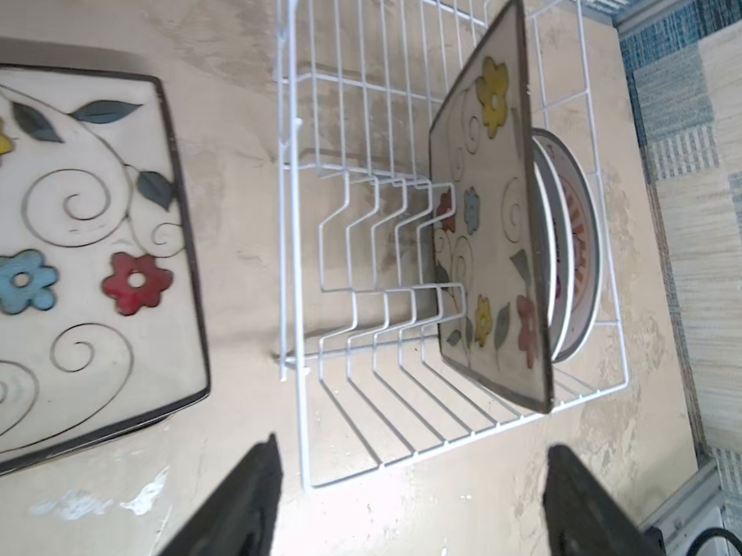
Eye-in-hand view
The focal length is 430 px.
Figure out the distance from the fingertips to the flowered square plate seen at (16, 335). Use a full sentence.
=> Right now, the flowered square plate seen at (16, 335) is 265 millimeters from the gripper tips.
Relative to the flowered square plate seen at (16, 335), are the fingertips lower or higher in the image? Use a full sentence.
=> The fingertips are lower in the image.
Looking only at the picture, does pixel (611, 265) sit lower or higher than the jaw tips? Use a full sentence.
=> In the picture, pixel (611, 265) appears higher than the jaw tips.
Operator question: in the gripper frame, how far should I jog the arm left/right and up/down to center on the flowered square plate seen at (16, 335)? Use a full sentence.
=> In the gripper's frame, pointing the fingers straight at the flowered square plate seen at (16, 335) calls for a shift of 219 millimeters to the left and 72 millimeters down.
